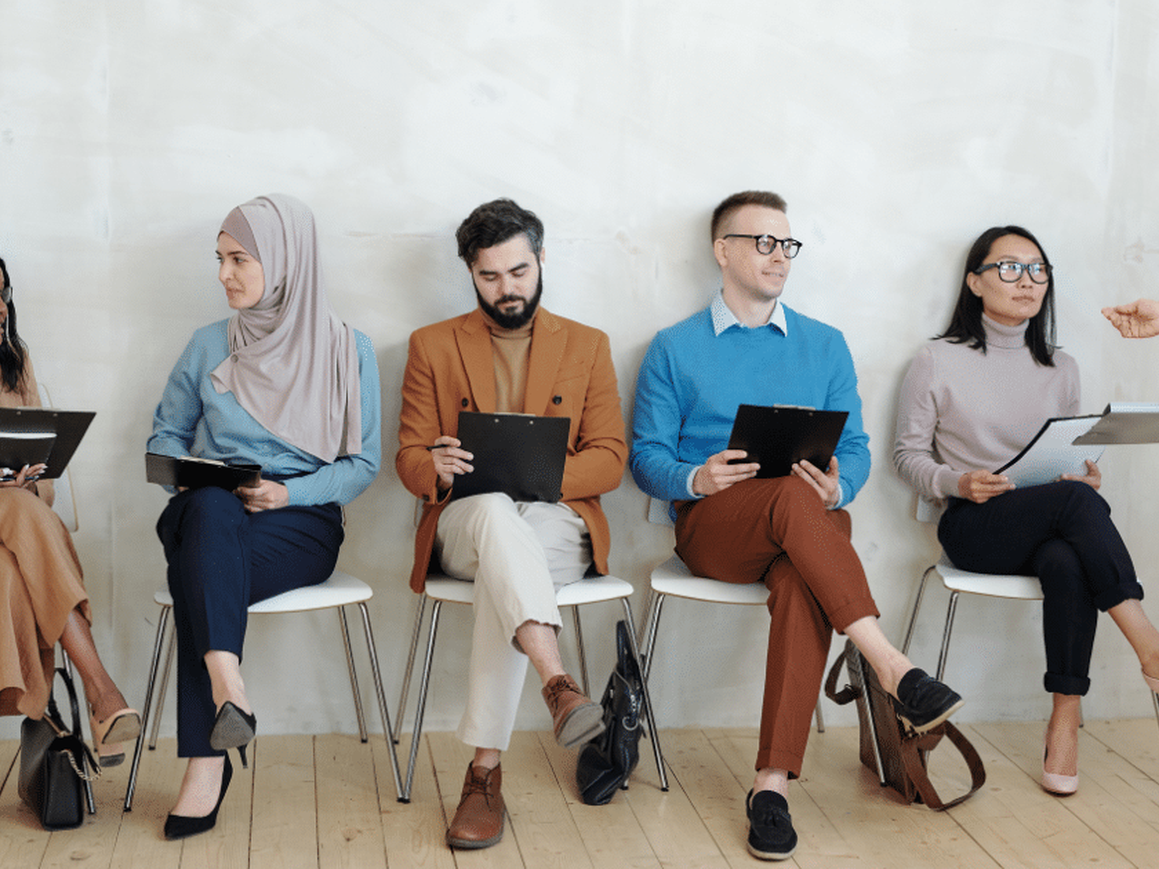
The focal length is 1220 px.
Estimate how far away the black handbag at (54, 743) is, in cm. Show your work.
Edge pixels: (62, 668), (56, 829)
Physical size ≈ 32.5 cm
Apparent size = √((62 - 56)² + (829 - 668)²) = 161 px
Depth = focal length × physical size / apparent size = 1220 × 32.5 / 161 = 246.3 cm
